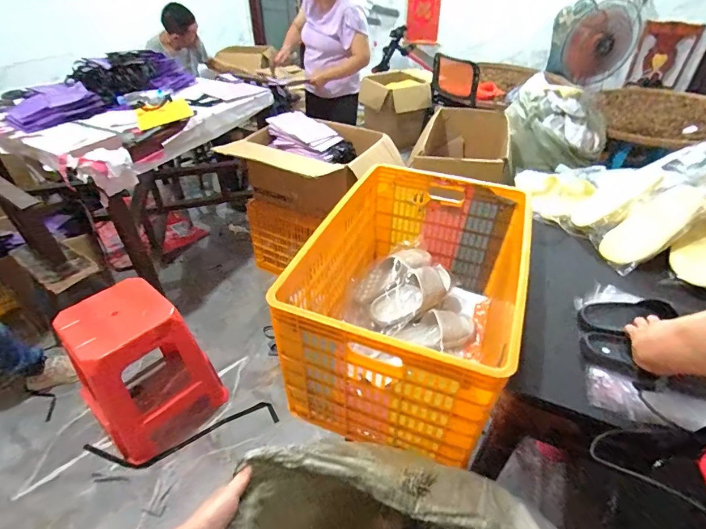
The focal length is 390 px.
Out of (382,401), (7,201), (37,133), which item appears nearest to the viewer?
(382,401)

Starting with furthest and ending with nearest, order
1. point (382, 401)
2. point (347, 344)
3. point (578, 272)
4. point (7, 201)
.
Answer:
point (7, 201) > point (578, 272) > point (382, 401) > point (347, 344)

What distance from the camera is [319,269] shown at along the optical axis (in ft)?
3.07

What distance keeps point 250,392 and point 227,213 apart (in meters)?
1.35

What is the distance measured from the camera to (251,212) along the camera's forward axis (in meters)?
1.87

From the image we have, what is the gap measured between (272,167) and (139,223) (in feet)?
2.61

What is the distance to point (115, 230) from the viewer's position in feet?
6.34

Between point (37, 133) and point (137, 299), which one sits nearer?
point (137, 299)

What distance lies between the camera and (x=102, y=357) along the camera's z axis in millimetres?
1073

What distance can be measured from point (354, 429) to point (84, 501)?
94.2 centimetres

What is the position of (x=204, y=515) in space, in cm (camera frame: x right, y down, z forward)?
(-16.8, 28.4, 44.4)

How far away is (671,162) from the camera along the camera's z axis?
988 millimetres

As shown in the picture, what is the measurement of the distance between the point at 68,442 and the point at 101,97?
49.22 inches

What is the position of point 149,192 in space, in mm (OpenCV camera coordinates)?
(-968, -341, 1866)

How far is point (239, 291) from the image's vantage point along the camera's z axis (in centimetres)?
189.5

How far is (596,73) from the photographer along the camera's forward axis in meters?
2.29

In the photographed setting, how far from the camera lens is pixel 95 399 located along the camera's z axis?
1180 mm

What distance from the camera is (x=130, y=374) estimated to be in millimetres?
1470

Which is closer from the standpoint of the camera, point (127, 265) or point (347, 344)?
point (347, 344)

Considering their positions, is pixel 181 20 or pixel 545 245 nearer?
pixel 545 245

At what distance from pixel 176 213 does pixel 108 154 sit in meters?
0.79

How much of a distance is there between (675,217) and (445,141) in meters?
1.47

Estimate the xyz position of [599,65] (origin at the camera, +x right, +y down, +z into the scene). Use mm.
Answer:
(1424, -1146, 2261)
